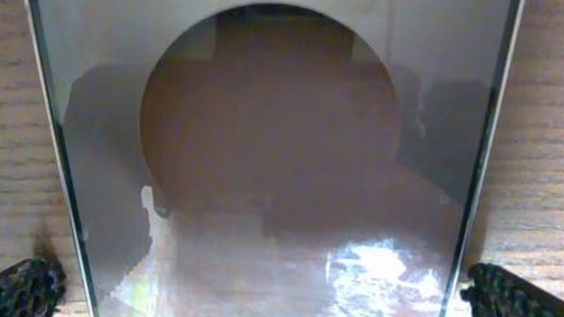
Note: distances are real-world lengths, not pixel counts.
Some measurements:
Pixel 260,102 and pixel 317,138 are 13mm apart.
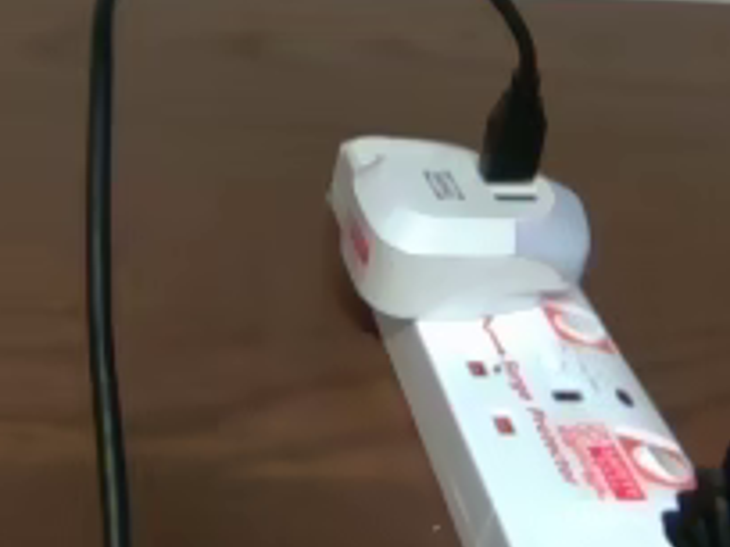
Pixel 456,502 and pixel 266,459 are 52mm apart.
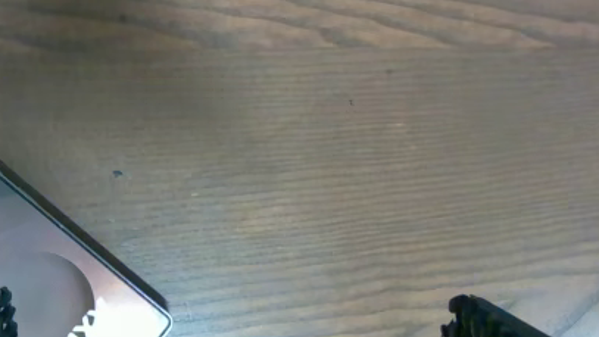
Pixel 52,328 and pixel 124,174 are 82mm apart.
